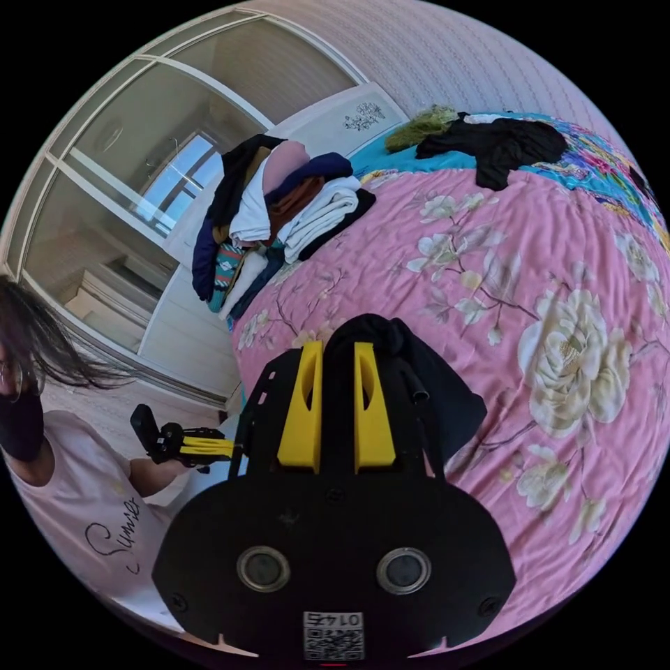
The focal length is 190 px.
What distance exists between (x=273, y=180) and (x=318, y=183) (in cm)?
12.5

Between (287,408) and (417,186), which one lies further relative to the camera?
(417,186)

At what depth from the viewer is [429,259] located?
0.987 feet

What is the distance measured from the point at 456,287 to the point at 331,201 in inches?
18.20

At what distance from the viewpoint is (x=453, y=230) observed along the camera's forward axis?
28.7 centimetres

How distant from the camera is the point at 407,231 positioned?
356 mm

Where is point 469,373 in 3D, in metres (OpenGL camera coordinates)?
(0.159, -0.037, -0.202)

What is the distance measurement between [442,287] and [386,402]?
261 millimetres

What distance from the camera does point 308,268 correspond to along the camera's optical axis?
54.1 centimetres

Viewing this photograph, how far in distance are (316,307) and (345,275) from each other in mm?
95

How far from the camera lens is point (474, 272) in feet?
0.795

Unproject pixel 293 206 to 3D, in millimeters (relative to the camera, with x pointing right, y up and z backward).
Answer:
(-126, 389, -471)

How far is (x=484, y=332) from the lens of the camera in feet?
0.685

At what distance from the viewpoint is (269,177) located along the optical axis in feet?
1.297

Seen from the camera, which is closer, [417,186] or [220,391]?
[417,186]

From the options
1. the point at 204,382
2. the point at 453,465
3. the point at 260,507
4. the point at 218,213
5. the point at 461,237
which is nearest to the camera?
the point at 260,507

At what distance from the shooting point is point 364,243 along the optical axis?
42.0 cm

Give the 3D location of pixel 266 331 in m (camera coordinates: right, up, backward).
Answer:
(-0.195, 0.032, -0.514)

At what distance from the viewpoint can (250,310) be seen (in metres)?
0.658

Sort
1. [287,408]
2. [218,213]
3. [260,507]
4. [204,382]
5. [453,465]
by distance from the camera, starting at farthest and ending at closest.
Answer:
1. [204,382]
2. [218,213]
3. [453,465]
4. [287,408]
5. [260,507]

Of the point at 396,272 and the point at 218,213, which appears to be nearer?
the point at 396,272

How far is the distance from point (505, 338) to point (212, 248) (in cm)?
79.1
